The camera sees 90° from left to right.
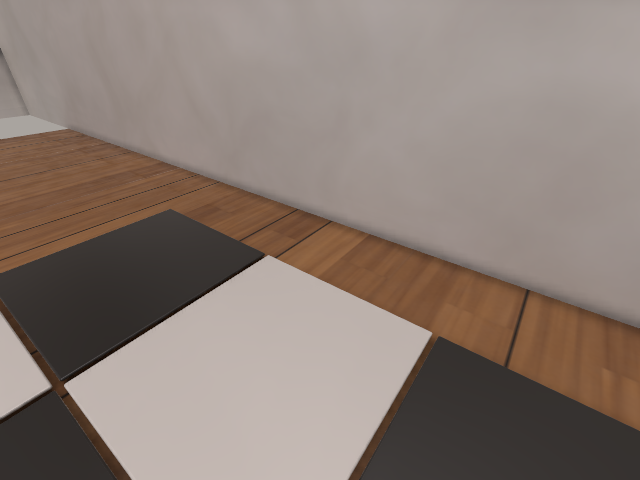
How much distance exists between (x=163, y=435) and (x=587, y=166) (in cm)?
77.9

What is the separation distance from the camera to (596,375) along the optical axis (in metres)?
0.518

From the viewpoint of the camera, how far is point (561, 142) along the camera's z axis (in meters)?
0.559

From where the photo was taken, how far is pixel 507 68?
1.840ft

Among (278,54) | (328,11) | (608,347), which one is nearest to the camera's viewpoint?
(608,347)

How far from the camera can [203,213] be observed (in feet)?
3.266

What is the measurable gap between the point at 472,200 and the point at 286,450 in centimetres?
58.4

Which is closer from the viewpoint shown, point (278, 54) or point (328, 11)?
point (328, 11)

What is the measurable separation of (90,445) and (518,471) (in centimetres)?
53.6

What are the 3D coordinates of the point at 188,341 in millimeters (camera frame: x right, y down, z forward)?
(-228, 176, 556)

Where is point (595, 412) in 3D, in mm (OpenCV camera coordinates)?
(390, 244, 454)

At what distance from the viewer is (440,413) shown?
451 mm

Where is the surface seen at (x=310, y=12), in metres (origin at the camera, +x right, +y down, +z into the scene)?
(-0.022, -0.519, 0.732)

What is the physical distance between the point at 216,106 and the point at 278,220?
0.450m

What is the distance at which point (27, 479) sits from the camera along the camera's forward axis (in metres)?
0.379

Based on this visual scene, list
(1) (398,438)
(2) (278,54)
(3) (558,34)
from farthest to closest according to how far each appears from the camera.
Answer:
(2) (278,54) > (3) (558,34) > (1) (398,438)

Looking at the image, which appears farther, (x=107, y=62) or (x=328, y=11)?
(x=107, y=62)

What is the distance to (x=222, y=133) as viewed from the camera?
109.7 cm

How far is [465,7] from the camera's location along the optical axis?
0.561 metres

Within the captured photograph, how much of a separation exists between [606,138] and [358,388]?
0.565 metres

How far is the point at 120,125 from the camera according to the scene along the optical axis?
152.2 cm

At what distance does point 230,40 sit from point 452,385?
99.8 cm

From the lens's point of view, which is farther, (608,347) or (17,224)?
(17,224)
